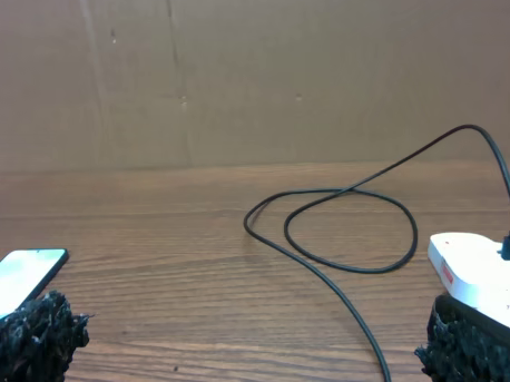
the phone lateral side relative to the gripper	Left
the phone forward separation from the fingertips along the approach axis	23 centimetres
